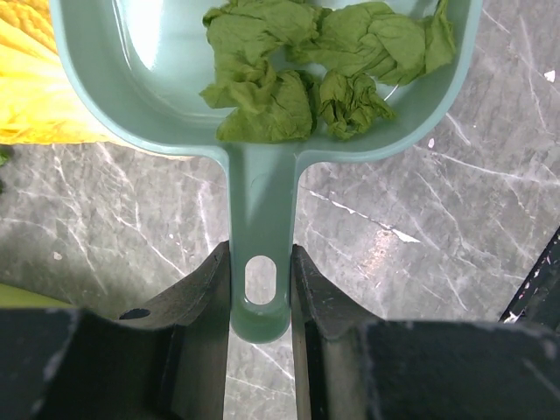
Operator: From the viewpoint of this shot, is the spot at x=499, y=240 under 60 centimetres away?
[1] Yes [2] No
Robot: 1
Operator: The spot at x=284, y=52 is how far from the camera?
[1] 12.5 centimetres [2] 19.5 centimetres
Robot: 1
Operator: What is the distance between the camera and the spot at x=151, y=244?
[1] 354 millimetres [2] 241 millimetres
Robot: 1
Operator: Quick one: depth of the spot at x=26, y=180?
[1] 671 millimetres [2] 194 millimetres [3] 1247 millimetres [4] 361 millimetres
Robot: 4
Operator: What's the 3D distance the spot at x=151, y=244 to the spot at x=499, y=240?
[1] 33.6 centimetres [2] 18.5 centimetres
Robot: 1
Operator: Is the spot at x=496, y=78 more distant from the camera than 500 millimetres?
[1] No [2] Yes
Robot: 1
